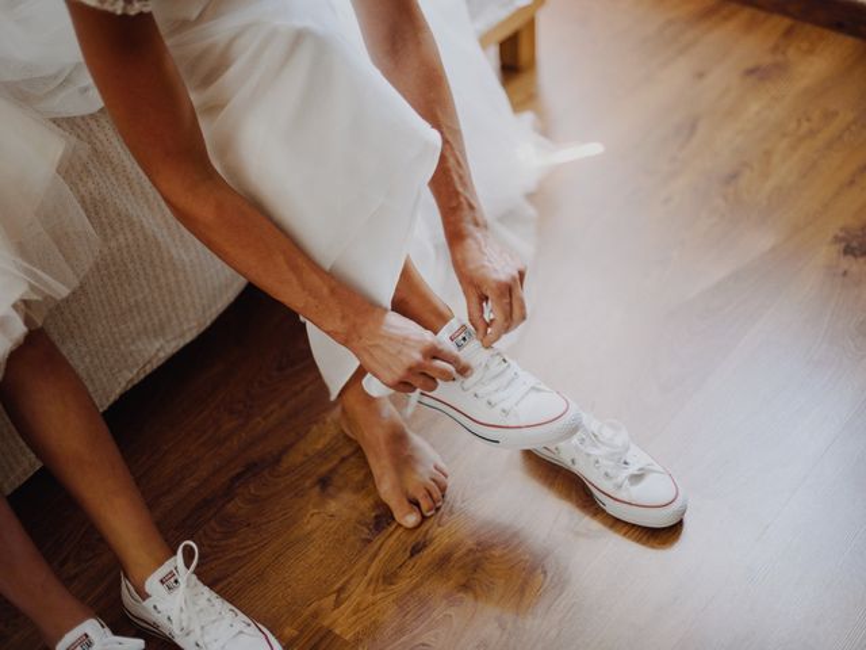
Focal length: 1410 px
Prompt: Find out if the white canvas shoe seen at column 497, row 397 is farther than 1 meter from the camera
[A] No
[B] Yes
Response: B

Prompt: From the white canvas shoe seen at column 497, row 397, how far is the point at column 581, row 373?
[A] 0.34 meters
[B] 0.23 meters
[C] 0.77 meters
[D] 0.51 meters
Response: B

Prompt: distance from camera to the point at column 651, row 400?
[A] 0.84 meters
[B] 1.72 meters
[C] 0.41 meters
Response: B

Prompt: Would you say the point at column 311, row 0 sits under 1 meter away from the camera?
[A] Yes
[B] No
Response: B

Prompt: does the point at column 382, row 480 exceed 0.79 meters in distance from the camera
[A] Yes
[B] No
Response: A

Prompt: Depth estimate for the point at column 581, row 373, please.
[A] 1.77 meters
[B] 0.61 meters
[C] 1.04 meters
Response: A

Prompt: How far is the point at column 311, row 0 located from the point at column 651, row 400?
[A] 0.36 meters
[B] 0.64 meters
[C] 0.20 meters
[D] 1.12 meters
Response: B

